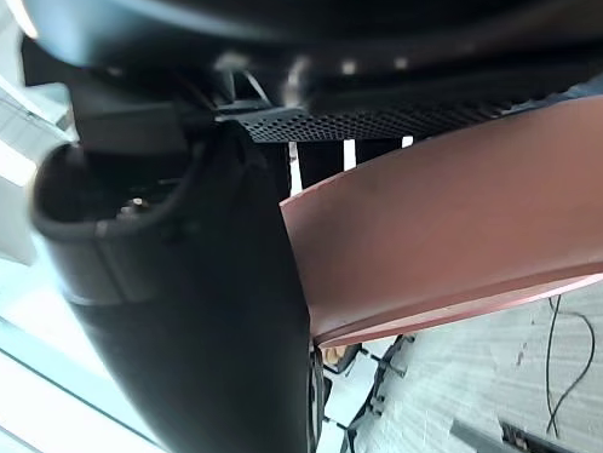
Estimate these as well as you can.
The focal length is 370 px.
Q: distance between pixel (194,435) and the spot @ (505,213)? Tell me briefly.
Answer: Close to 69 millimetres.
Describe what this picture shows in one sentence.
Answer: A close-up, tilted view shows black gripper parts beside a large smooth pinkish object with a curved rim, with a pale surface and some dark equipment in the background.
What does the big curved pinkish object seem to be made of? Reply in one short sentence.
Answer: It seems to be made of smooth plastic or ceramic.
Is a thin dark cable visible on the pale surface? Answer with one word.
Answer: Yes
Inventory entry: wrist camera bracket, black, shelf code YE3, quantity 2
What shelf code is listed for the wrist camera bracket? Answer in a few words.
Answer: Shelf code YE3
